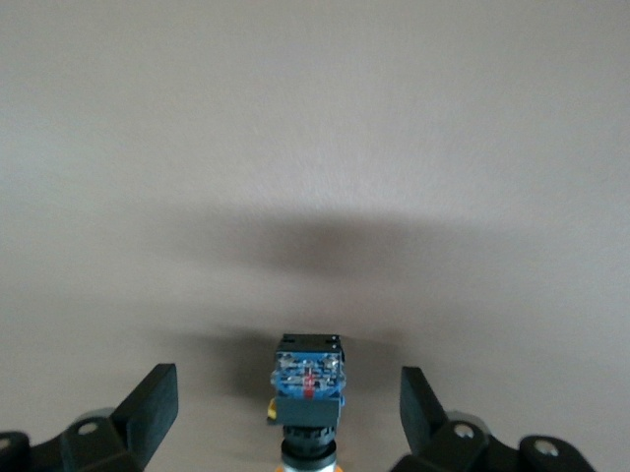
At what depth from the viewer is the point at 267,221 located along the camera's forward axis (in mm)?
213

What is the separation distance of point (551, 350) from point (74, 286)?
0.276 metres

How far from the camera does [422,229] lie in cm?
20.9

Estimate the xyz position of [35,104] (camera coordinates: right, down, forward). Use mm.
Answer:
(-162, -76, 217)

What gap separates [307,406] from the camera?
17.6 cm

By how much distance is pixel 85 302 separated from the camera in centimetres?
22.3

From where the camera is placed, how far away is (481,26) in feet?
0.655

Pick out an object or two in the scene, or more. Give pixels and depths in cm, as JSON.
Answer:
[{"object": "button", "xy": [307, 379], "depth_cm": 17.8}]

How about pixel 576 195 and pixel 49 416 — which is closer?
pixel 576 195

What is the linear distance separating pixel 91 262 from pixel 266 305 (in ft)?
0.349

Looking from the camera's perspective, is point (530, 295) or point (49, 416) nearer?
point (530, 295)

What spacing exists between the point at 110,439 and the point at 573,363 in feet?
0.738

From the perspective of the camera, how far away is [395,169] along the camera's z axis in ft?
0.680

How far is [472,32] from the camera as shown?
200 millimetres

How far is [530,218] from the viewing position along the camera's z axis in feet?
0.672

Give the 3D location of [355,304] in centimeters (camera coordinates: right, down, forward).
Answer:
(2.1, 3.7, 21.4)

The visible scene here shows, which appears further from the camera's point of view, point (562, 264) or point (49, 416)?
point (49, 416)

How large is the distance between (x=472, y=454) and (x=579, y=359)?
15.5 centimetres
